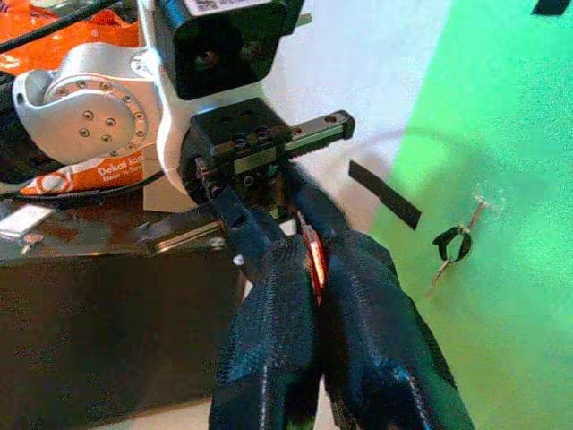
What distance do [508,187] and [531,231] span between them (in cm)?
2.8

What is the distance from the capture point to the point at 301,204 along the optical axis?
0.496 ft

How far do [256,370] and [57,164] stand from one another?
0.221 meters

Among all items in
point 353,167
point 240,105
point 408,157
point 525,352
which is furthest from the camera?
point 353,167

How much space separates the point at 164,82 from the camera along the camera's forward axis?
152 mm

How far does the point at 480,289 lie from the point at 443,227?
48 mm

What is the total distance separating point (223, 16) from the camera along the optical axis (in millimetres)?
118

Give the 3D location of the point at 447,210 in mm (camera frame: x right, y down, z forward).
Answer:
(112, 0, 252)

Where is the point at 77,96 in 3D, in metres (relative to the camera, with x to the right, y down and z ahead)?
(-0.110, -0.061, 0.191)

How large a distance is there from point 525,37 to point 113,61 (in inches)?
9.01

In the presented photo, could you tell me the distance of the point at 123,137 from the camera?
213 mm

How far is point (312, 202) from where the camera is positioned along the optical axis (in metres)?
0.148

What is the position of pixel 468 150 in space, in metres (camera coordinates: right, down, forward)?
(0.119, -0.040, 0.236)

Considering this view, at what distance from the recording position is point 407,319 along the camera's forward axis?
6.3 cm

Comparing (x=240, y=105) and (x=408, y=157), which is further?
(x=408, y=157)

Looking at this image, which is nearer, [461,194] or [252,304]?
[252,304]

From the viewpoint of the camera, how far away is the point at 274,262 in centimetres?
7.6

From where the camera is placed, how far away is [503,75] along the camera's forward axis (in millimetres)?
212

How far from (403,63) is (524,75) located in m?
0.111

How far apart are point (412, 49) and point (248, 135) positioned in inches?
7.88

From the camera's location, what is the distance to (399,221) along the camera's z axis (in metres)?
0.300

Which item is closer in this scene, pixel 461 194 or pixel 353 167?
pixel 461 194

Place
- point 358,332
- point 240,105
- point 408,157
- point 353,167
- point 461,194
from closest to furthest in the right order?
point 358,332 < point 240,105 < point 461,194 < point 408,157 < point 353,167
